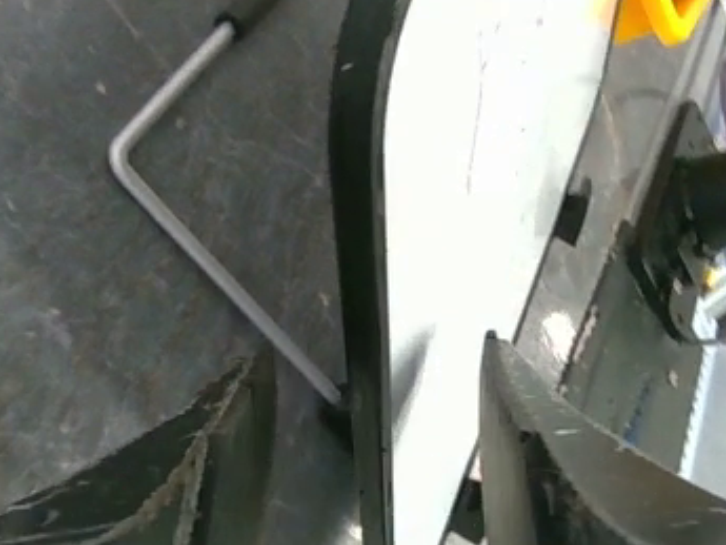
quick q: the surface at column 327, row 533 farther from cam than the surface at column 9, row 234?

yes

Is the camera more than 30 cm away from the board near column 503, row 129?

no

For this image, determine the depth of the surface at column 533, row 76. Roughly is fine. Tell me briefly.

The camera is 22 cm from the surface at column 533, row 76.

